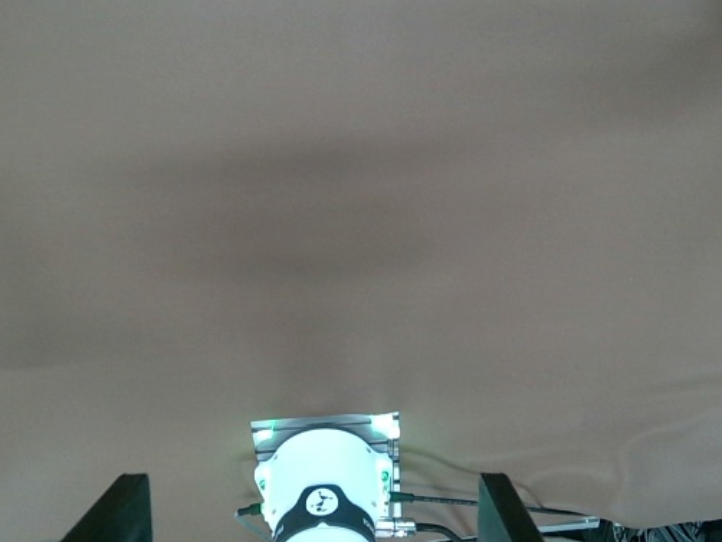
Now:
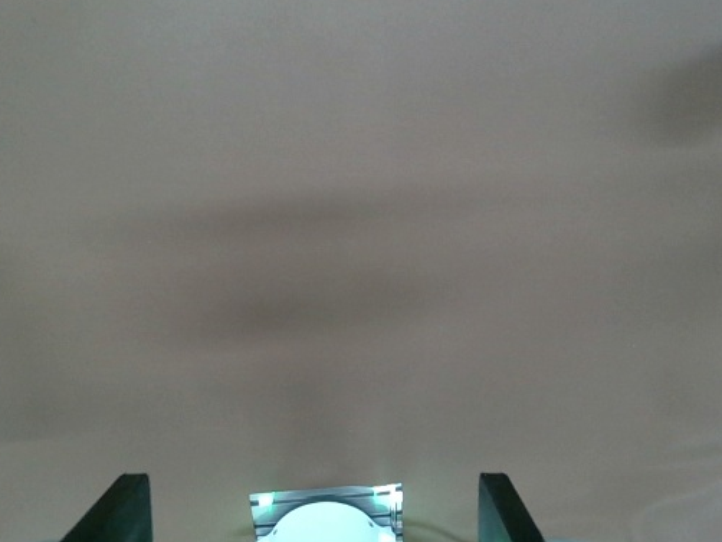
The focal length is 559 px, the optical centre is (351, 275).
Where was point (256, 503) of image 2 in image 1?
[257, 430]
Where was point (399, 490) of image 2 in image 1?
[396, 419]
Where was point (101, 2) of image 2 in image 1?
out of view
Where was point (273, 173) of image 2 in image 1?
[273, 98]
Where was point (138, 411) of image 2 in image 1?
[140, 340]
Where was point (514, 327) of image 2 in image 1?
[513, 259]
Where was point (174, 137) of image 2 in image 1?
[170, 58]
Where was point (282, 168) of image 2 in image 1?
[282, 93]
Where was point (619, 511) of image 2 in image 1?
[608, 440]
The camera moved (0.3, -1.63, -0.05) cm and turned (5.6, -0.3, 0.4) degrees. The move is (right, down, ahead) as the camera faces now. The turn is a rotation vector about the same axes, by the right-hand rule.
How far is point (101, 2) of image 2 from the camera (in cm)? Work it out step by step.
Match in image 1: out of view, so can't triangulate
Estimated depth ~ 49.6 cm
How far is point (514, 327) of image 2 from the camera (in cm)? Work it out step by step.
Match in image 1: (513, 259)
Lens distortion: small
Corrected for the turn = (513, 259) rotated by (-5.6, 0.3, -0.4) degrees = (517, 313)
Disparity in y = 313 - 327 = -14 px
Pixels from centre = 313 - 275 = 38 px
Depth = (focal length * move down - pixels from centre * move ahead) / disparity = (559 * (-1.63) - 38 * (-0.05)) / (-14) = (-911.17 - (-1.9)) / (-14) = -909.27 / (-14) = 64.9 cm
